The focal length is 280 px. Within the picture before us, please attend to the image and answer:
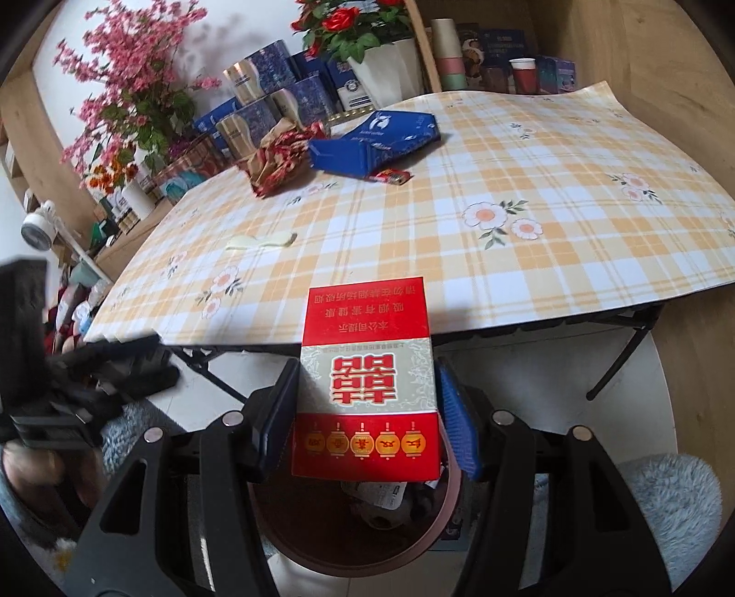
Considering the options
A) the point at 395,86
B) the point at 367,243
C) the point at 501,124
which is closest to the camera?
the point at 367,243

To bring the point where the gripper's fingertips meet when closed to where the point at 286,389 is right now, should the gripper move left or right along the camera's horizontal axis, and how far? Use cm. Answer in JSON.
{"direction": "left", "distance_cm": 3.1}

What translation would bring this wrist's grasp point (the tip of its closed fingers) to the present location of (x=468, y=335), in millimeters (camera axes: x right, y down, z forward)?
(59, -12, 34)

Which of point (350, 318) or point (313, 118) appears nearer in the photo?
point (350, 318)

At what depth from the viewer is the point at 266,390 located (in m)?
0.09

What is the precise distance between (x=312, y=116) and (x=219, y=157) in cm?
36.6

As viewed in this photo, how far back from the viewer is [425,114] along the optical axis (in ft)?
1.08

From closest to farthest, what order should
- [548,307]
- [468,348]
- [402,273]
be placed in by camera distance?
1. [548,307]
2. [402,273]
3. [468,348]

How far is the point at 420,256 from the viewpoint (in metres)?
0.21

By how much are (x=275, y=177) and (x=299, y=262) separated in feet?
0.56

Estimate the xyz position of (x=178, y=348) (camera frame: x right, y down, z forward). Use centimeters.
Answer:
(-19.5, 5.6, 24.1)

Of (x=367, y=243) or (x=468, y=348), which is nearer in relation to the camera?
(x=367, y=243)

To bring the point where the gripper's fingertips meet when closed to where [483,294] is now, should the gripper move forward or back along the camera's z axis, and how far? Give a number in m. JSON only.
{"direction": "forward", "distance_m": 0.044}

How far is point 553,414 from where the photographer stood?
1.613ft

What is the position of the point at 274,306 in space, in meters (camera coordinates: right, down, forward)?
(-0.078, 0.010, 0.226)

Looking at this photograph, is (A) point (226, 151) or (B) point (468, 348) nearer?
(B) point (468, 348)

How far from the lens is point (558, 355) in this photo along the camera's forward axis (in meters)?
0.57

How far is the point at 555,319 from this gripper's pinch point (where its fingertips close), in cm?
11.6

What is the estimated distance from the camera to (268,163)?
357 mm

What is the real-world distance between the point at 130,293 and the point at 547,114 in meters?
0.82

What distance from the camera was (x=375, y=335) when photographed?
117 millimetres

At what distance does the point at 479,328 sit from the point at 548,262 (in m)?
0.08

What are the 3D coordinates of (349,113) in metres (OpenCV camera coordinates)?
(-0.059, -0.565, 0.752)

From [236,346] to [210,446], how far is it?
0.17m

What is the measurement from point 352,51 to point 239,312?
0.53 meters

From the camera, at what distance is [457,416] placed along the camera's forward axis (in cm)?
8.5

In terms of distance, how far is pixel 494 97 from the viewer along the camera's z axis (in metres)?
0.45
